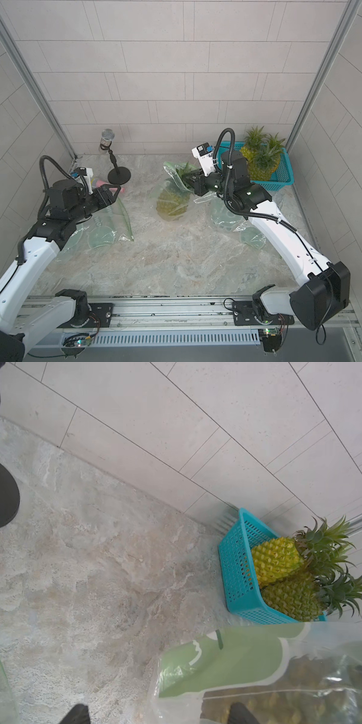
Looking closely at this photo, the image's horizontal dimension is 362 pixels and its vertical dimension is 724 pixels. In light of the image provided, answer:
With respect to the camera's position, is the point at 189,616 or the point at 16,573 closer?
the point at 16,573

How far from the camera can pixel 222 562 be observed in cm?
63.0

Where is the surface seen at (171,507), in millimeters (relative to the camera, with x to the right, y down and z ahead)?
(-27, -78, 616)

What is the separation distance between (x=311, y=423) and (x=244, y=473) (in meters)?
0.15

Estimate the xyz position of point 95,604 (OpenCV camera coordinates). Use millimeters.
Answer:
(-130, 86, 355)

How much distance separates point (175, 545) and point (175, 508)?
0.444 feet

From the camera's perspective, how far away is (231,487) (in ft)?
2.10

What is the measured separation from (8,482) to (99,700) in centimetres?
30.3

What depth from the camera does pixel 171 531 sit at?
1.848 feet

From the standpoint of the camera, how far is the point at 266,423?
1.723 ft

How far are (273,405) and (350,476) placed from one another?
30.1cm

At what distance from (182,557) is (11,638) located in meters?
0.36

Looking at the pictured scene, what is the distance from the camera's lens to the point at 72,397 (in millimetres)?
430

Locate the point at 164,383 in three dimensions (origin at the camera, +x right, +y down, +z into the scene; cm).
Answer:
(-3.1, -25.0, 44.9)

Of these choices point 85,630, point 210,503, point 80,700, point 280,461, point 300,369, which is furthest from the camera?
point 210,503

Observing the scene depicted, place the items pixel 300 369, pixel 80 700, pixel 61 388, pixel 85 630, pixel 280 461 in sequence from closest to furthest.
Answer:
pixel 80 700
pixel 85 630
pixel 61 388
pixel 300 369
pixel 280 461

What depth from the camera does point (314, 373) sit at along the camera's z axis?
0.47 metres

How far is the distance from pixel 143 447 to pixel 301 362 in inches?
11.53

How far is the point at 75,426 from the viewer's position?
460 millimetres

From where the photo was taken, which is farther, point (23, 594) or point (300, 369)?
point (300, 369)

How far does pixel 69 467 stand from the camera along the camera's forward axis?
0.44m

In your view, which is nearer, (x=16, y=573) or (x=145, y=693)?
(x=16, y=573)

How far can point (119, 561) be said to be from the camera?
423 mm
